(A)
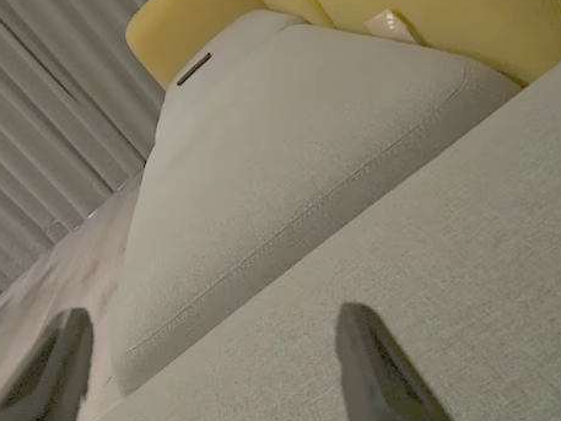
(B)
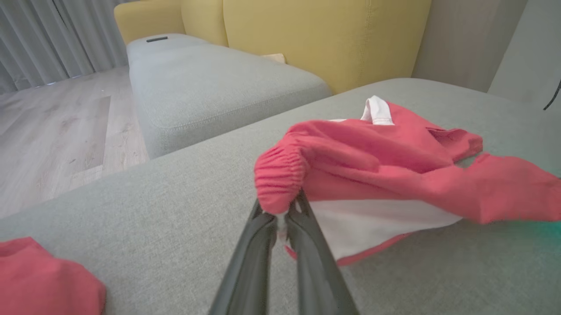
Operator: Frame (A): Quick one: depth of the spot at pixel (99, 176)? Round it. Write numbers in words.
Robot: Three hundred ninety centimetres.
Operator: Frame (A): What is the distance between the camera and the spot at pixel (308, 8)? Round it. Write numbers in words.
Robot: One hundred seventy centimetres.
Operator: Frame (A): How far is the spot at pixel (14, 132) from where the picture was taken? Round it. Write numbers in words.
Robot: Three hundred seventy-four centimetres.
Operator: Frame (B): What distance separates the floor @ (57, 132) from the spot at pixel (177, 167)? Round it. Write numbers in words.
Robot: One hundred sixty-nine centimetres.
